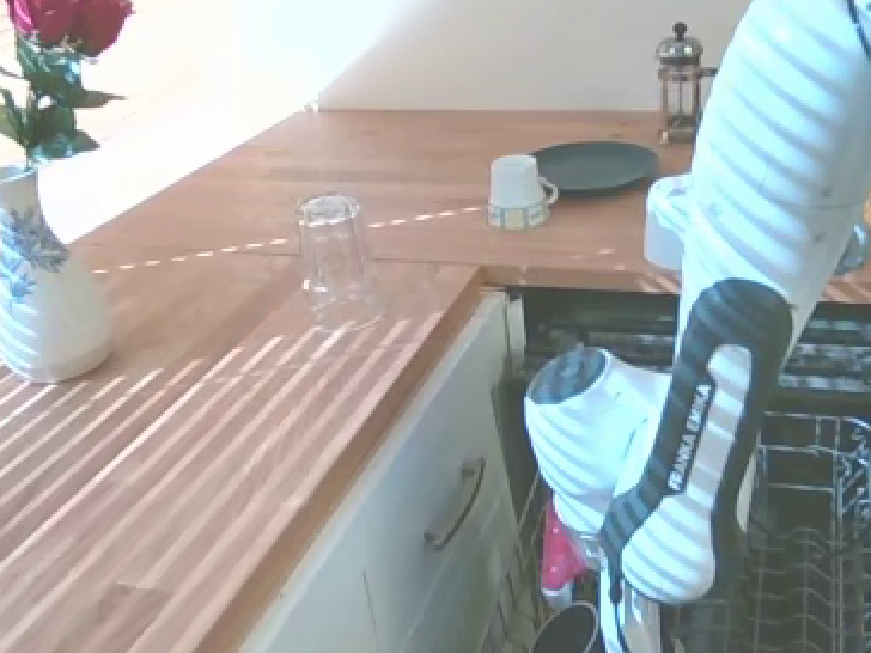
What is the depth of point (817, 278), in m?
0.59
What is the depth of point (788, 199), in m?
0.58
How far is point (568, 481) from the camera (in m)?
0.74
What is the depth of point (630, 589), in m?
0.76
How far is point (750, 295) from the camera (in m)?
0.58
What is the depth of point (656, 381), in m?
0.73
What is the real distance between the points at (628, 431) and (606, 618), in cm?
15.1
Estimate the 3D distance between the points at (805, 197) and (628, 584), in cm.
37.1
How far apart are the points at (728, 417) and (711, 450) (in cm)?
2.7
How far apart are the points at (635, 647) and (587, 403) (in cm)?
20.2
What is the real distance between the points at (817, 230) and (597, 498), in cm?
29.1
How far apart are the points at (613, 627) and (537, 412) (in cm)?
17.6
